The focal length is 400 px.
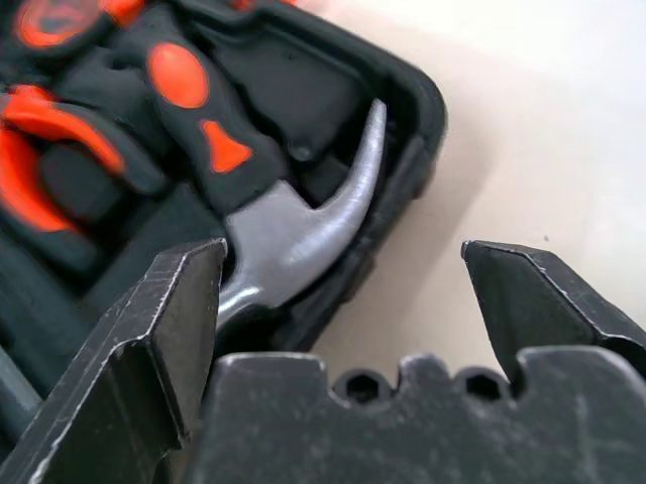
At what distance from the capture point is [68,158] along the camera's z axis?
157 mm

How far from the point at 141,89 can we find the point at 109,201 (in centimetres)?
5.1

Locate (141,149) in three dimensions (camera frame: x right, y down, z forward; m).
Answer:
(-0.067, -0.033, 0.151)

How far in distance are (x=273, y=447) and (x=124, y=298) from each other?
3.9cm

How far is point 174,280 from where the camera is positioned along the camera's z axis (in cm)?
7.0

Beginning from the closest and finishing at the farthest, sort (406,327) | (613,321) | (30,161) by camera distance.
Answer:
1. (613,321)
2. (406,327)
3. (30,161)

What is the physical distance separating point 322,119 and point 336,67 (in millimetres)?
24

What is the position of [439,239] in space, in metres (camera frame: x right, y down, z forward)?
(0.040, 0.001, 0.134)

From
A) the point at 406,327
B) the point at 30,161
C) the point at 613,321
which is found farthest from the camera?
the point at 30,161

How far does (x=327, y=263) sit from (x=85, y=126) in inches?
4.29

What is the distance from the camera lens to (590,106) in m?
0.141

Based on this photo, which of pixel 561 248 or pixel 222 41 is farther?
pixel 222 41

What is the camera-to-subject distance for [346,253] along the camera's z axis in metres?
0.126

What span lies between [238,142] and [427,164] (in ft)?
0.219

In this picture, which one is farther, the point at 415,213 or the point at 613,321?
the point at 415,213

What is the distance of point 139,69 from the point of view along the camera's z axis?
169 millimetres

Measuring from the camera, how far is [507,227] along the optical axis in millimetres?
131

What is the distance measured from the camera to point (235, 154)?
14.3 centimetres

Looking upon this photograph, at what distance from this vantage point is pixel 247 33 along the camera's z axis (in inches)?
6.41

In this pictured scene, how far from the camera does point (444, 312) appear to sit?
12.3 centimetres

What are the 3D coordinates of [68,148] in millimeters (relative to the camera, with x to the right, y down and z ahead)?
(-100, -36, 158)

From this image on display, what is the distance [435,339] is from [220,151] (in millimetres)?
97
